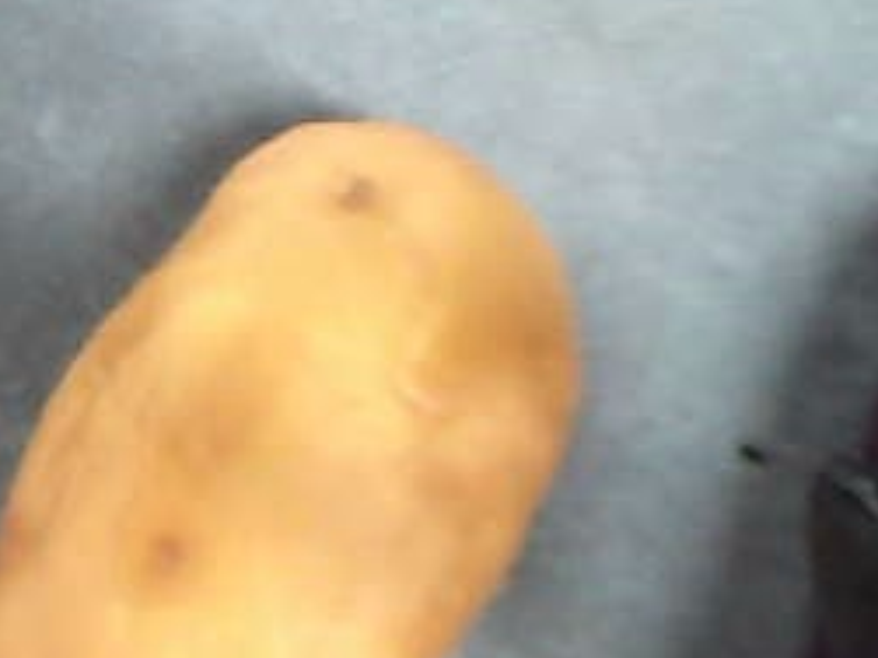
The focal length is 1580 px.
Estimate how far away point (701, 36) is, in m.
0.244
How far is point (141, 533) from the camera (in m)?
0.176
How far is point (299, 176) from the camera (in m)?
0.198
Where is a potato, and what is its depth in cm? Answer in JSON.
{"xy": [278, 491], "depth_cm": 17.5}
